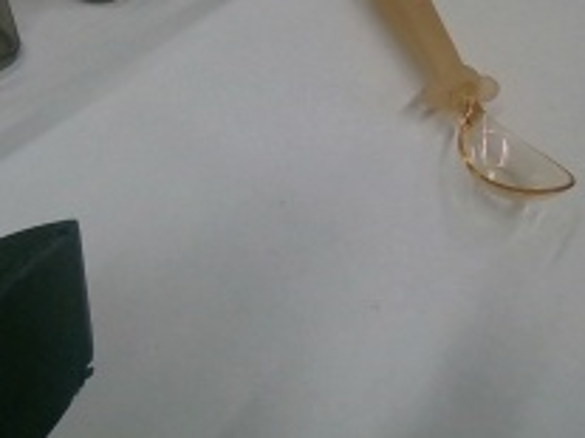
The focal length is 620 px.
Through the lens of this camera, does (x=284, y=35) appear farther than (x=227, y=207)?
Yes

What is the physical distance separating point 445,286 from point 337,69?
0.089 meters

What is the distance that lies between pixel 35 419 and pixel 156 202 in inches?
3.85

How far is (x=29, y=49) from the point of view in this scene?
20.4 centimetres

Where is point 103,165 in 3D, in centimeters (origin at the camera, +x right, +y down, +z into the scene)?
(-5.3, -1.5, 17.7)

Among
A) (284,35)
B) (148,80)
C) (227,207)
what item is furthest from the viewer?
(284,35)

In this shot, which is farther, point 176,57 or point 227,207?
point 176,57

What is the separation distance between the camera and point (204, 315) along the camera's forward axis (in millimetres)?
152

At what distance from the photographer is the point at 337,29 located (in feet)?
0.737

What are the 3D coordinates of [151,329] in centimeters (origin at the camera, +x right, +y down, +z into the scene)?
(-3.3, 2.6, 14.8)

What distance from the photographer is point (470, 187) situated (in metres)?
0.184

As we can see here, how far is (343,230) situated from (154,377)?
0.063 metres

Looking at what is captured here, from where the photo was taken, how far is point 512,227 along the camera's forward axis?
17.5 centimetres

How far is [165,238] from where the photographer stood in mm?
164

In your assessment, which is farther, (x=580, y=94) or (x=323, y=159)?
(x=580, y=94)

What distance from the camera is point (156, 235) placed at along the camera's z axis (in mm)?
164

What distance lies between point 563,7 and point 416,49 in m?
0.085

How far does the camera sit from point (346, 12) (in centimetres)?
23.2

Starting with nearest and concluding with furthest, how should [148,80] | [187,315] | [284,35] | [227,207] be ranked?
1. [187,315]
2. [227,207]
3. [148,80]
4. [284,35]

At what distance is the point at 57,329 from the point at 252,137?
0.382ft

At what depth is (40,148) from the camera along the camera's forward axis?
17.9cm

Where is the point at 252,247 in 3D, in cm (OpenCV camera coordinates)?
(-1.0, 0.7, 16.4)

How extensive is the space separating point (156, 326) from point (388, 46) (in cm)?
13.3
